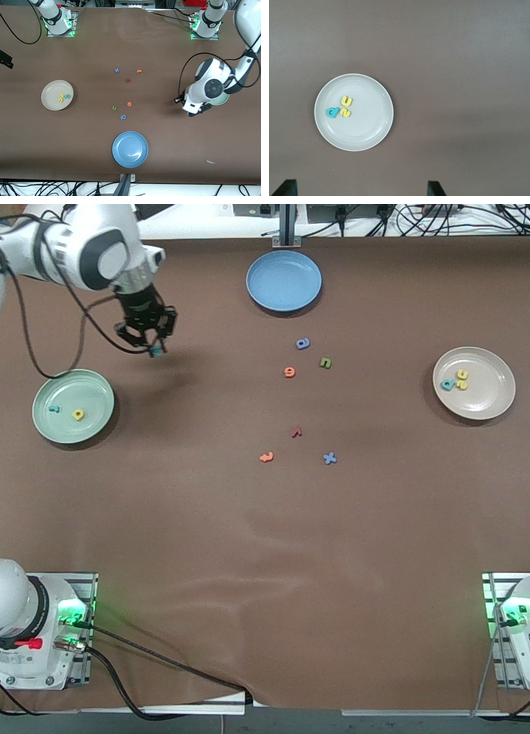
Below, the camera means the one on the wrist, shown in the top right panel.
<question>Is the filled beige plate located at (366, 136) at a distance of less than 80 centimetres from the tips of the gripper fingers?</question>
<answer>yep</answer>
